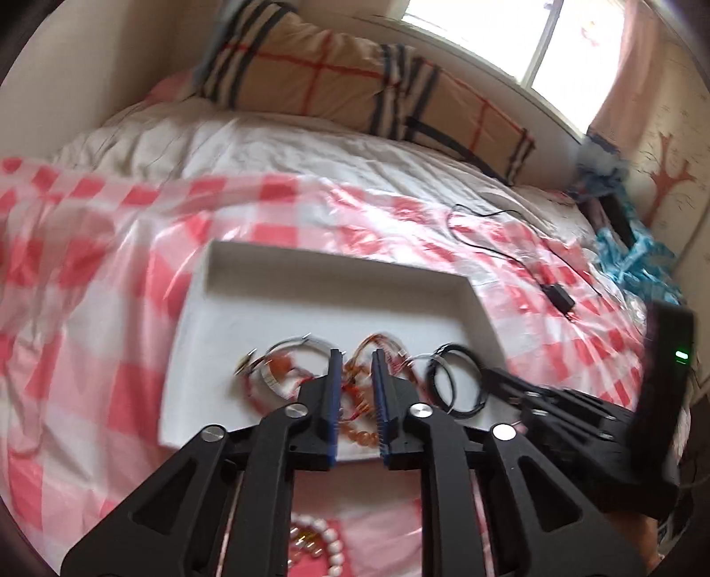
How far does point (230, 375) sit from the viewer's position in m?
0.187

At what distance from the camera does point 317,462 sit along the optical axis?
0.062 meters

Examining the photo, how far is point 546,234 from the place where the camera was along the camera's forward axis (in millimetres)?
664

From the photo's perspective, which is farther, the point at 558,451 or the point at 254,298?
the point at 254,298

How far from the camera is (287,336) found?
8.89 inches

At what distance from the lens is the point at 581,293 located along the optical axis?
0.493 meters

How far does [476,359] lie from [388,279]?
0.417 feet

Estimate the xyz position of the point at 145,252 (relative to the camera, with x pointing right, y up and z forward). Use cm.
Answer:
(-19.2, 3.4, 19.9)

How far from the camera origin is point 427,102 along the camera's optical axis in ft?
2.322

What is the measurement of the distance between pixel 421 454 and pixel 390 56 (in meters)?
0.952

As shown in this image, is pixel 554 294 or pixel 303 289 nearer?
pixel 303 289

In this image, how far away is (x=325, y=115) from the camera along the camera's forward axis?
65.9cm

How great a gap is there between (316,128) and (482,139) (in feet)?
1.861

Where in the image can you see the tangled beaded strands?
(355,391)

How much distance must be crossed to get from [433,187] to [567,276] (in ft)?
1.344

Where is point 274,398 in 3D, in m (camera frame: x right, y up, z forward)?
(-0.058, -0.080, 0.185)

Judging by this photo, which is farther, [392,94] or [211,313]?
[392,94]

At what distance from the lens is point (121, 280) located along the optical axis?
173 mm
